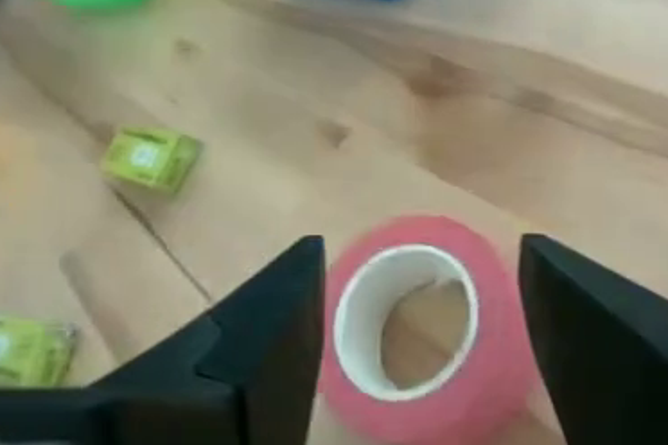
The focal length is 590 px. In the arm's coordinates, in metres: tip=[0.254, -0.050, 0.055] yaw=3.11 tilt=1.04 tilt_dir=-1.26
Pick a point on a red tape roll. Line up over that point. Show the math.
Red tape roll: pixel (426, 332)
Spot straight below the gripper: (545, 358)
Offset right in the image ≈ -0.034 m
Offset up in the image ≈ 0.013 m
Image right, in the arm's axes = (cos(yaw), sin(yaw)) = (cos(3.11), sin(3.11)) = (-1.000, 0.032)
Image up, in the arm's axes = (-sin(yaw), cos(yaw)) = (-0.032, -1.000)
Move = offset right · image right + offset up · image up = -0.034 · (-1.000, 0.032) + 0.013 · (-0.032, -1.000) = (0.034, -0.014) m
Target = tip + move = (0.254, -0.050) + (0.034, -0.014) = (0.288, -0.064) m
Distance to move = √(0.034² + (-0.014)²) = 0.037 m
Lined up already (within 0.02 m)? 0.037 ≥ 0.02, so no
